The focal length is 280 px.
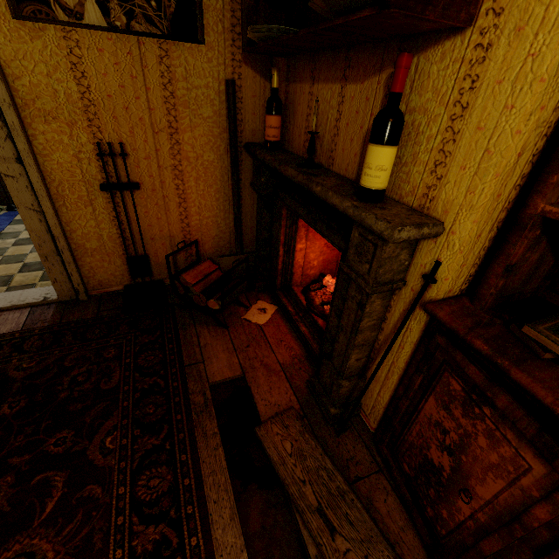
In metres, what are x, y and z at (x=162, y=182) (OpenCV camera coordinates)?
(-0.90, -0.74, 2.16)

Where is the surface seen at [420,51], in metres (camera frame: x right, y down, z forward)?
(0.49, -0.79, 0.97)

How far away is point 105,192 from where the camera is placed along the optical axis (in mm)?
2045

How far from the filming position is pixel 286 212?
84.6 inches

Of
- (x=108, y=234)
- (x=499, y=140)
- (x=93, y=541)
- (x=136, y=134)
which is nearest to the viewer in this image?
(x=499, y=140)

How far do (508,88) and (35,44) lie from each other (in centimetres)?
226

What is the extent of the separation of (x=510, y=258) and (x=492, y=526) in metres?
0.85

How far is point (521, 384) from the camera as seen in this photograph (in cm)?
78

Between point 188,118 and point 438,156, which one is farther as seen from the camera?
point 188,118

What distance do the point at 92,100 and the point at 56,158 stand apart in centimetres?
45

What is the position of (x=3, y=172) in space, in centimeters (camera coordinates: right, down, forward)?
(-175, -68, 177)

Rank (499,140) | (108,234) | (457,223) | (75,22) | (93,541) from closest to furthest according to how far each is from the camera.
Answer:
(499,140), (457,223), (93,541), (75,22), (108,234)

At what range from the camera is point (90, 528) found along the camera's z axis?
116 cm

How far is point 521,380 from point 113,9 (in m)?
2.55

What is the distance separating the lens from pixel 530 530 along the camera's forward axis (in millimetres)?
762

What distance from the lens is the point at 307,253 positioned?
7.79ft

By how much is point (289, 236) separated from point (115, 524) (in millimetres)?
1907

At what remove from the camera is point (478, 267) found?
1.04 metres

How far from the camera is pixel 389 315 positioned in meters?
1.31

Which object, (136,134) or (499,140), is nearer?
(499,140)

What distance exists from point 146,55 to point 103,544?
2.54 metres

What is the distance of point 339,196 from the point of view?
46.0 inches
